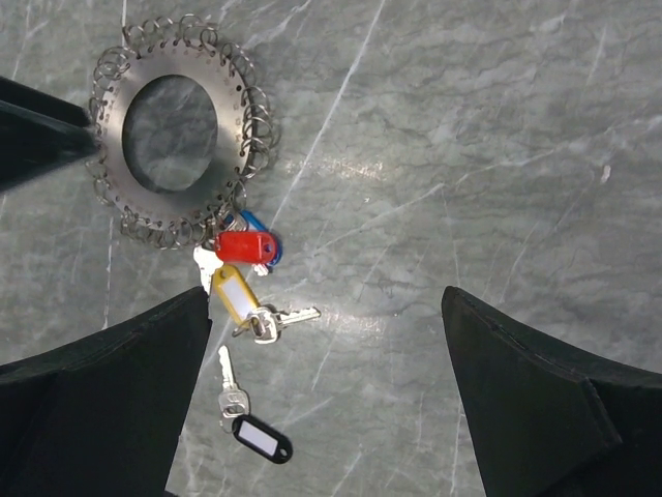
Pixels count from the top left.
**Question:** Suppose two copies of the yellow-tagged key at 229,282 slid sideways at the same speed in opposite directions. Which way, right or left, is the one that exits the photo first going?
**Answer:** left

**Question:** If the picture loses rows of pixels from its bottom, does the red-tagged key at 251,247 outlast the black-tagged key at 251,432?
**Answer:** yes

